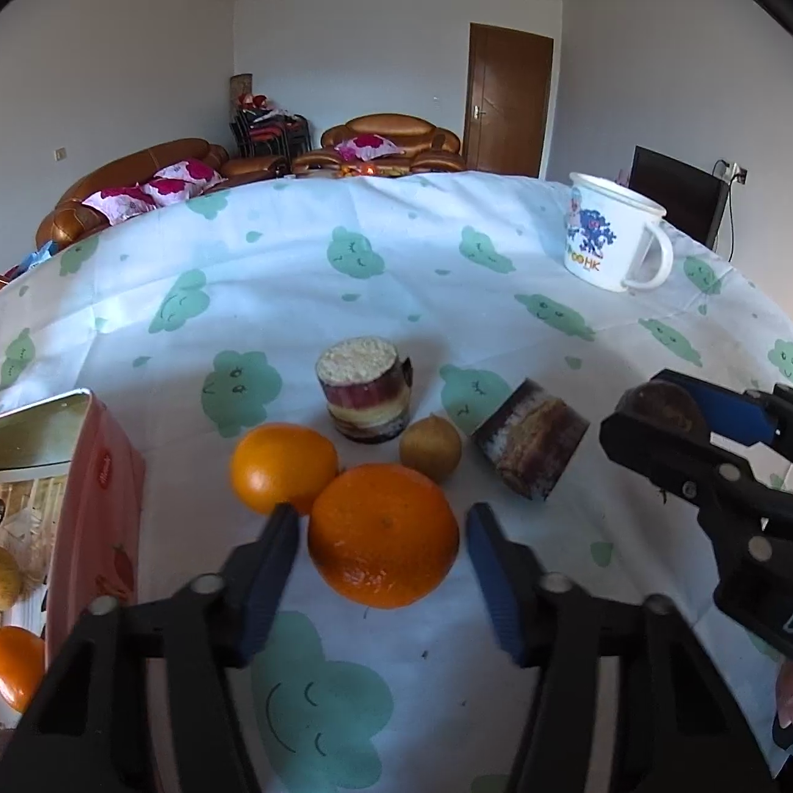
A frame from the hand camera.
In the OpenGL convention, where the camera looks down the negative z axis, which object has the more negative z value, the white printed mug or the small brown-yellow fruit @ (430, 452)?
the white printed mug
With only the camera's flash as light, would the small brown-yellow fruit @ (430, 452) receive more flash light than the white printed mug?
yes
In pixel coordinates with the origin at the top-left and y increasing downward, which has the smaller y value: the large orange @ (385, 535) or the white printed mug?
the white printed mug
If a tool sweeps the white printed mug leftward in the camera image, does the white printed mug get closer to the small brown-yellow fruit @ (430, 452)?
yes
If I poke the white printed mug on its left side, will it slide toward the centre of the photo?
no
